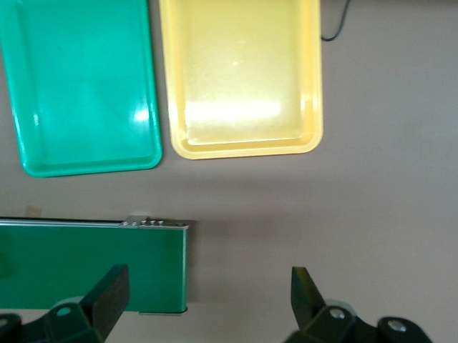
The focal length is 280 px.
Prompt: How far across, left or right, is the yellow tray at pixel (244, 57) from the jaws?
A) 3.8cm to the right
B) 3.8cm to the left
Response: A)

Prompt: Compute the distance along the gripper's forward axis from the finger tips to the yellow tray.
A) 23.3cm
B) 15.2cm
C) 35.8cm
D) 55.0cm
Response: C)

